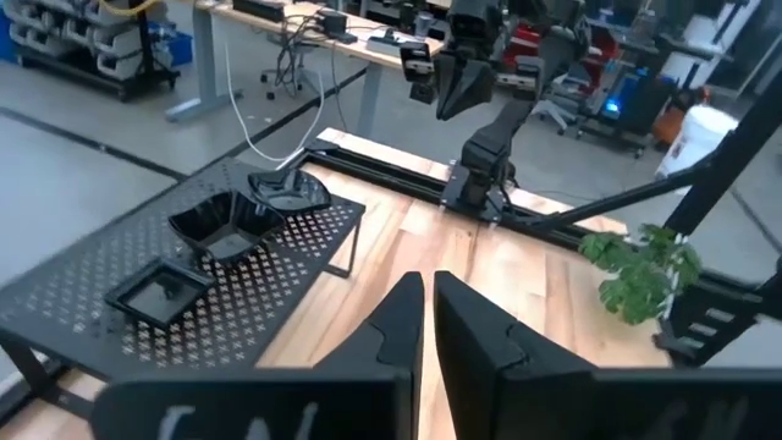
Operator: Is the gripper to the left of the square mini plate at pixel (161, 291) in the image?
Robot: no
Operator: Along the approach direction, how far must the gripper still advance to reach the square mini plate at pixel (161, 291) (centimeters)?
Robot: 20.9 cm
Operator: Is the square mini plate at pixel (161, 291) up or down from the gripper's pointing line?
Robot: down
